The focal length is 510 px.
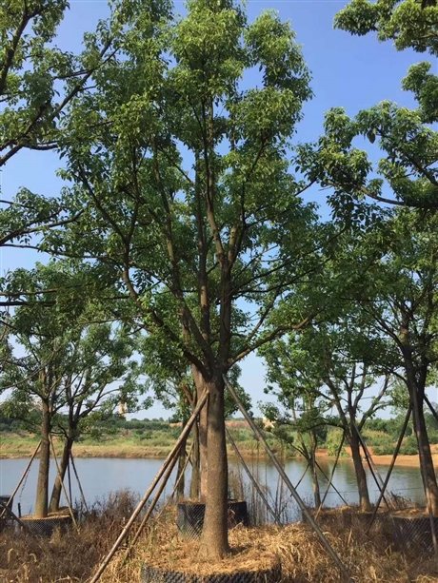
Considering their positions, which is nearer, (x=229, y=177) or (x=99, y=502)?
(x=229, y=177)

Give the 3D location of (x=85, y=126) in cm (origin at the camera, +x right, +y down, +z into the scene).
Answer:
(-132, -163, 502)

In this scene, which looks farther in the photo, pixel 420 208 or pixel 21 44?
pixel 420 208

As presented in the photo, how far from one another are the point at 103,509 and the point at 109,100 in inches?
325

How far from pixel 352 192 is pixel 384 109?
103cm

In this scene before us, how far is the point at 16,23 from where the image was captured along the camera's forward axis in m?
5.10

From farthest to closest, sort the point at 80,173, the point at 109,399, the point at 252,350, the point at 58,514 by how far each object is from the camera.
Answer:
the point at 109,399 > the point at 58,514 > the point at 252,350 > the point at 80,173

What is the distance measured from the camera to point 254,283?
8.21m

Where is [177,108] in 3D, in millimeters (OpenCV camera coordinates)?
(-456, -2012, 5602)

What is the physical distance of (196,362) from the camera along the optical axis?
5.33m

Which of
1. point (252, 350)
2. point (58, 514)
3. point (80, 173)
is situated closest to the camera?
point (80, 173)

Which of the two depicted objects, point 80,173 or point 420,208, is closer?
point 80,173

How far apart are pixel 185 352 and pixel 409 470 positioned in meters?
33.3

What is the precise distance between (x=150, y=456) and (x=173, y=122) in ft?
124

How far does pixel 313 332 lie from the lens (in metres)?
7.14

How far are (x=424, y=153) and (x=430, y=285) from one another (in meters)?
3.43

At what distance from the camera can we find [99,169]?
4746 millimetres

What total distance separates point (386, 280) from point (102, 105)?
4.37 meters

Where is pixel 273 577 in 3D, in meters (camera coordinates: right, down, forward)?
(0.46, 2.41, 4.28)

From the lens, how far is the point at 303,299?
247 inches

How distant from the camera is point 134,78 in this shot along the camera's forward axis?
5301 millimetres

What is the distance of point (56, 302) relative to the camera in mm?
5836

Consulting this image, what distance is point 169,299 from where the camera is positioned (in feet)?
18.5
